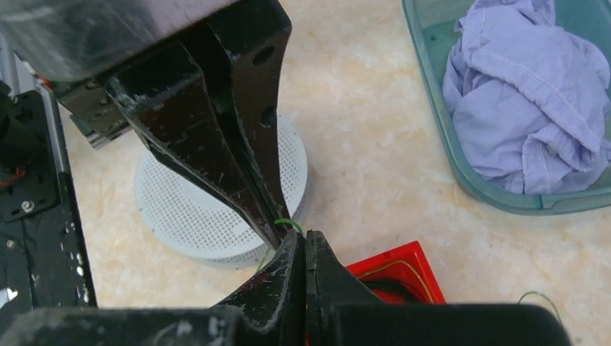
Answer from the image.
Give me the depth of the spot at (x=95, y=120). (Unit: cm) 11.5 centimeters.
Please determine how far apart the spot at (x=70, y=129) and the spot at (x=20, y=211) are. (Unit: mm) Estimated: 131 millimeters.
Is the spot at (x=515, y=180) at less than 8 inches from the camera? No
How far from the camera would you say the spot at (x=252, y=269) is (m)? Approximately 0.456 meters.
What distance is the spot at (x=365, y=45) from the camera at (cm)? Its depth is about 57.5 centimeters.
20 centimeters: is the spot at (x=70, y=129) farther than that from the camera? Yes
